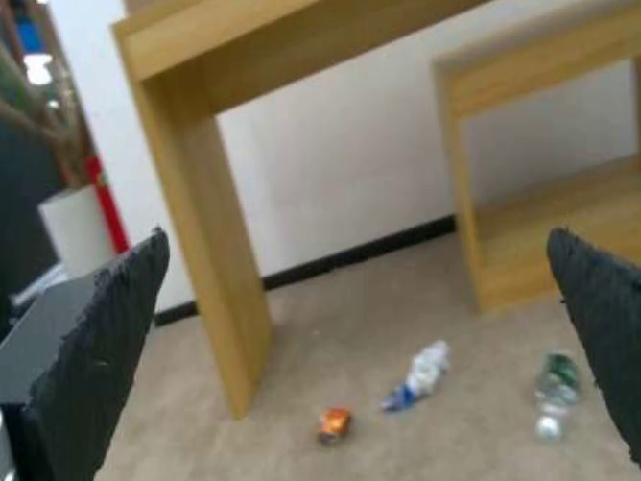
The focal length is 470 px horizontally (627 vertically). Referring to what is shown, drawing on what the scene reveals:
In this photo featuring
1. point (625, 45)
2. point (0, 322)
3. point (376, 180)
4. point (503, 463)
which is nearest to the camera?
point (503, 463)

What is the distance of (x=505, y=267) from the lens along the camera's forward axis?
3.888ft

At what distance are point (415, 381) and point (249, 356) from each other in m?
0.509

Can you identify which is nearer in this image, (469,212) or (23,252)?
(469,212)

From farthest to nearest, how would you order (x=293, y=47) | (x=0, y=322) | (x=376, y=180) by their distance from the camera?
(x=0, y=322)
(x=376, y=180)
(x=293, y=47)

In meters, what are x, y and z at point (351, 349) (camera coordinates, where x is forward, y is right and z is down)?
(1.279, 0.088, 0.229)

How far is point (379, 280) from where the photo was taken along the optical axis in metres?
1.554

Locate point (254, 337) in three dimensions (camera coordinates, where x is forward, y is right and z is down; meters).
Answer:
(1.378, -0.195, 0.218)

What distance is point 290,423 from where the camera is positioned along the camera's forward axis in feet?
3.661

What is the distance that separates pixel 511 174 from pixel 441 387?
2.565 ft

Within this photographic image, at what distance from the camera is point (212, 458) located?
43.82 inches

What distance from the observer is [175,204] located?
1.077 m

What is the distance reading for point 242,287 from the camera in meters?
1.365

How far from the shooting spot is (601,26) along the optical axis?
101.9cm

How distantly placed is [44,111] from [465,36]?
1.831 m

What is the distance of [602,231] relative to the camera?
1.150 meters

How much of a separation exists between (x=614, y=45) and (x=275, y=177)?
1088 mm

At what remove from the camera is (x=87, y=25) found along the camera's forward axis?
1661 millimetres

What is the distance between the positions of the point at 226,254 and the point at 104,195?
3.181ft

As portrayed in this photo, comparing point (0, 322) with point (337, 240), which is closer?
point (337, 240)

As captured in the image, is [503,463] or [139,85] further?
[139,85]

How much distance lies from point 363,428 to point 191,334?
916mm

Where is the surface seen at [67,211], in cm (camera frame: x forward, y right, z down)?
(201.1, -110.1, -9.3)
